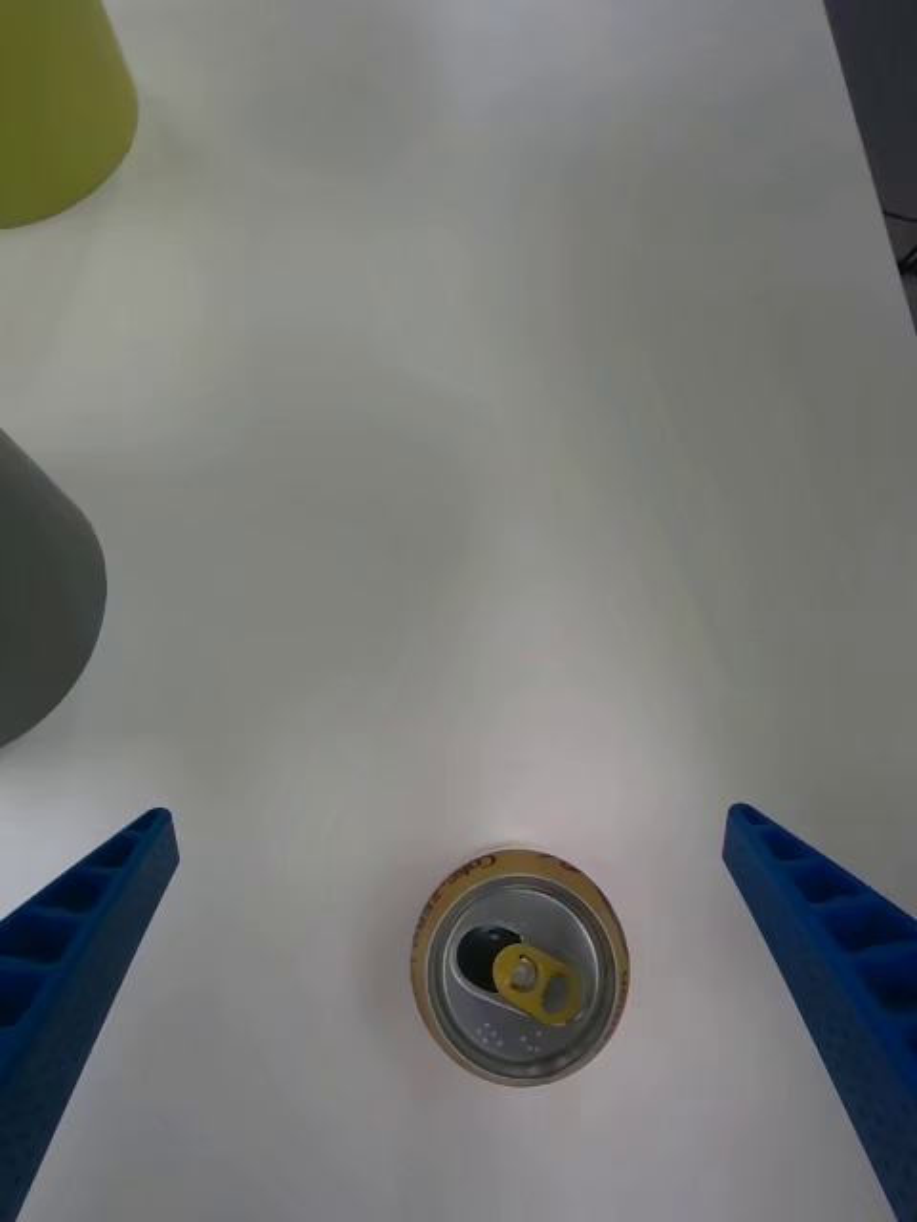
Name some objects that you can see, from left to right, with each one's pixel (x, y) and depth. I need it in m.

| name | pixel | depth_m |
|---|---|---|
| gray cup | [52, 569] | 0.328 |
| yellow-green cup | [69, 109] | 0.417 |

